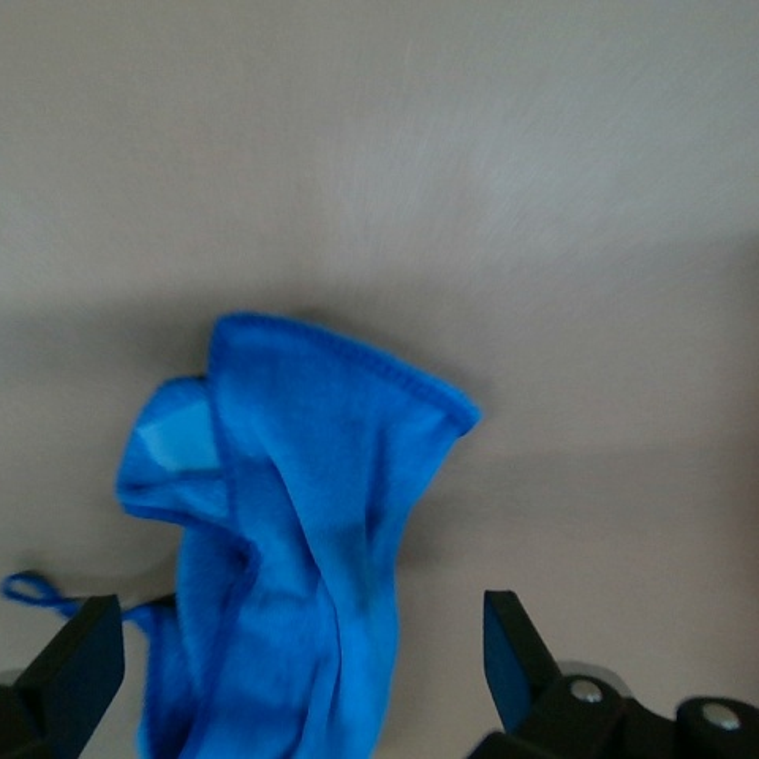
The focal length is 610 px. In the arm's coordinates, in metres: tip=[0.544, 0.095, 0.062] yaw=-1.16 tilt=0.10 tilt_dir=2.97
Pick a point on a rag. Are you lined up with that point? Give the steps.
Rag: at (291, 536)
Spot straight below the gripper: (315, 545)
Error right in the picture ≈ -0.009 m
Error up in the picture ≈ 0.000 m
Picture right, in the arm's axes = (cos(yaw), sin(yaw)) = (cos(-1.16), sin(-1.16)) = (0.399, -0.917)
Picture up, in the arm's axes = (-sin(yaw), cos(yaw)) = (0.917, 0.399)
Move = error right × picture right + error up × picture up = -0.009 × (0.399, -0.917) + 0.000 × (0.917, 0.399) = (-0.004, 0.008) m
Target = tip + move = (0.544, 0.095) + (-0.004, 0.008) = (0.540, 0.103) m
Distance to move = √((-0.004)² + 0.008²) = 0.009 m
Lined up (within 0.02 m)? 0.009 < 0.02, so yes
